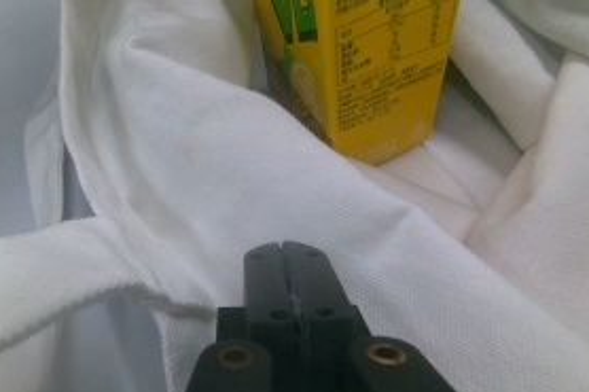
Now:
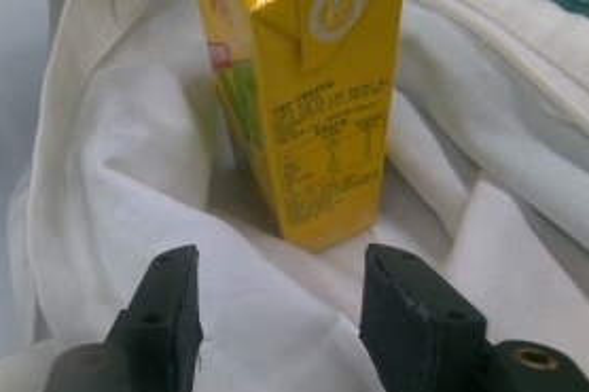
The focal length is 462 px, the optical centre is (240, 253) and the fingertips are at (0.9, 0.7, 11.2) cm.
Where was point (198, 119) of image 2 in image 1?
[233, 17]
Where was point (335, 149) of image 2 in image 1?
[399, 28]
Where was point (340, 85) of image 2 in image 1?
out of view
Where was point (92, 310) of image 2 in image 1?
[130, 213]
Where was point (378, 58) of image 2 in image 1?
out of view
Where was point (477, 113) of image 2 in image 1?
out of view
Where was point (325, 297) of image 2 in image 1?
[393, 191]
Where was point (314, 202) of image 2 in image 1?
[369, 100]
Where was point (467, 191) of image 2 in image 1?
[552, 78]
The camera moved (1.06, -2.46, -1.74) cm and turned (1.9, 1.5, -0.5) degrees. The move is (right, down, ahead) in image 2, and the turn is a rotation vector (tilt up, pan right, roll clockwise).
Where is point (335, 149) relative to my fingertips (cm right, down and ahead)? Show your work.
Same point in image 1: (399, 28)
Lens distortion: small
Corrected for the turn = (399, 28) rotated by (-1.9, -1.5, 0.5) degrees = (385, 50)
Disparity in y = 50 - 149 = -99 px
Pixels from centre = 50 - 253 = -203 px
Depth = (focal length · move down - pixels from centre · move ahead) / disparity = (462 · (-2.46) - (-203) · (-1.74)) / (-99) = (-1136.52 - 353.22) / (-99) = -1489.74 / (-99) = 15.0 cm
Right of the camera = (x - centre x) · depth / focal length = (335 - 240) · 15.0 / 462 = 3.1 cm
Down from the camera = (y - centre y) · depth / focal length = (149 - 253) · 15.0 / 462 = -3.4 cm
Offset = (right, down, depth) - fingertips = (3.1, -3.4, 15.0) - (0.9, 0.7, 11.2) = (2.2, -4.1, 3.8) cm
Between the fingers? no
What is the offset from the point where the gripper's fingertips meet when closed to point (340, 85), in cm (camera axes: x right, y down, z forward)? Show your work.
Same point in image 1: out of view, so can't triangulate
Depth ≈ 12.7 cm
Right of the camera = (x - centre x) · depth / focal length = (340 - 240) · 12.7 / 462 = 2.7 cm
Down from the camera = (y - centre y) · depth / focal length = (85 - 253) · 12.7 / 462 = -4.6 cm
Offset = (right, down, depth) - fingertips = (2.7, -4.6, 12.7) - (0.9, 0.7, 11.2) = (1.8, -5.3, 1.5) cm
Between the fingers? no
